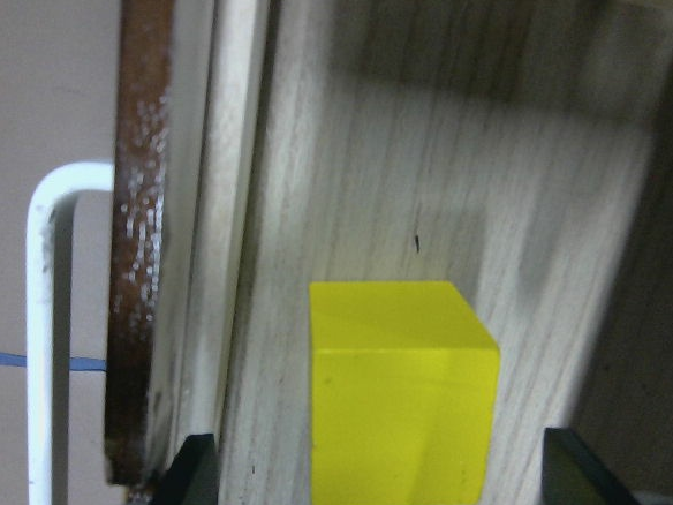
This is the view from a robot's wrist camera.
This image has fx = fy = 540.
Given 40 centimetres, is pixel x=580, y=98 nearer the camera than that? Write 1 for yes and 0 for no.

1

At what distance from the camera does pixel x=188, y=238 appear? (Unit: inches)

5.0 inches.

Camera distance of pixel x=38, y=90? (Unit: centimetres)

27.4 centimetres.

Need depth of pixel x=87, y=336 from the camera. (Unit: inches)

12.9 inches.

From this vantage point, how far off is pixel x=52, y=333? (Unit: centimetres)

15.7 centimetres.

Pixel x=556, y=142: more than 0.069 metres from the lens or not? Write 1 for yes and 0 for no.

1

